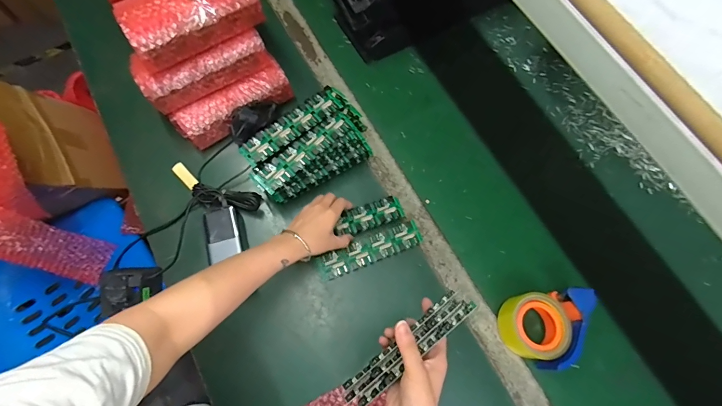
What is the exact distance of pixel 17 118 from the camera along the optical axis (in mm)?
729

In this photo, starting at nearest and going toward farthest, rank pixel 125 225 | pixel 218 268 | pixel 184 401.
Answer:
1. pixel 218 268
2. pixel 184 401
3. pixel 125 225

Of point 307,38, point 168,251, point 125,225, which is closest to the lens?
point 168,251

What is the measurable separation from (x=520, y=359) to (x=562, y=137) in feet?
1.450

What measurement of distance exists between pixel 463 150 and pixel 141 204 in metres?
0.592

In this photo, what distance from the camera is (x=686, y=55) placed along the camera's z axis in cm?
21.2

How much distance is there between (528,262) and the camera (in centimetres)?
63.0

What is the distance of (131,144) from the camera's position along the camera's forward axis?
0.622 meters

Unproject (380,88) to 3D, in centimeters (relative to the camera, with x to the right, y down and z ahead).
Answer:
(3.9, -23.6, 74.2)

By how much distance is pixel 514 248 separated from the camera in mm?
637

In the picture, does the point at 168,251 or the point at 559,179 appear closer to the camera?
the point at 168,251

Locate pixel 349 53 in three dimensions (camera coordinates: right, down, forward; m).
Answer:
(-0.025, -0.317, 0.765)

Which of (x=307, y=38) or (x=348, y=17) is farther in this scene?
(x=307, y=38)

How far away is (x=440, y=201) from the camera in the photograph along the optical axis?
2.179 feet

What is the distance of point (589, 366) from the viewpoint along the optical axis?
590mm

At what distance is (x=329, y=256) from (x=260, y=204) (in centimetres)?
15.8

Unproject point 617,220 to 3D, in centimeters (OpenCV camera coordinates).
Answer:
(49.1, 3.4, 69.1)

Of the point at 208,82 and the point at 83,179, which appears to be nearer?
the point at 208,82

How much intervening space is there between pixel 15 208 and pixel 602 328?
103.3cm

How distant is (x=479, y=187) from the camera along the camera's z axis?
677mm

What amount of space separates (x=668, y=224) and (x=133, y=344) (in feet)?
2.836

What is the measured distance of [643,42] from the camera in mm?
217

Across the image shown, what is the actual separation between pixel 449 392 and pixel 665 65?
518 mm
